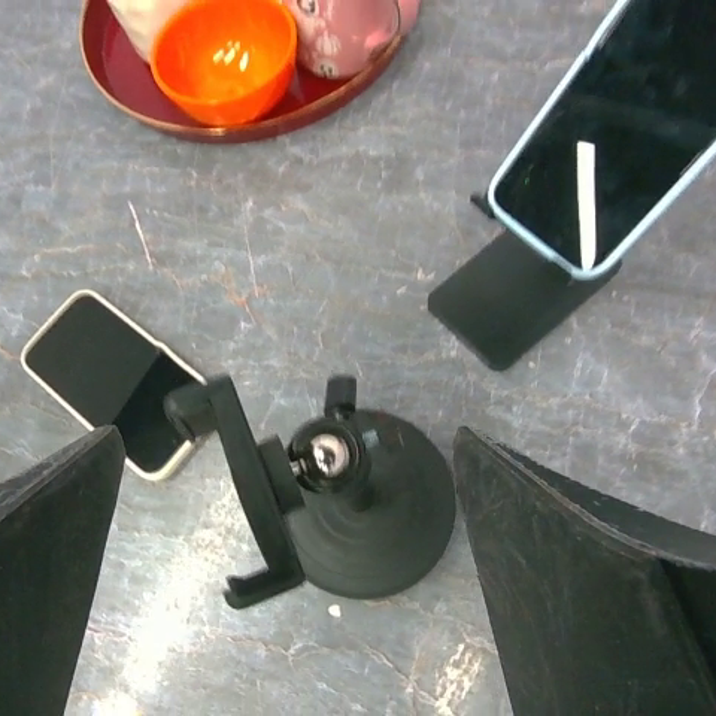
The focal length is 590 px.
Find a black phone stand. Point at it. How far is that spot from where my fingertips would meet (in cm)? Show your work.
Where the fingertips would meet: at (286, 441), depth ≈ 14.9 cm
Black phone stand: at (507, 297), depth ≈ 38.3 cm
Forward = object depth − fingertip depth = 38.3 − 14.9 = 23.4 cm
Right of the fingertips ≈ 14.2 cm
Down from the fingertips ≈ -6.1 cm
Distance = √(forward² + right² + down²) = √(23.4² + 14.2² + (-6.1)²) = 28.0 cm
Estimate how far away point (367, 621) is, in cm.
33.7
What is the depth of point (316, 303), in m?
0.41
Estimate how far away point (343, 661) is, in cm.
33.2
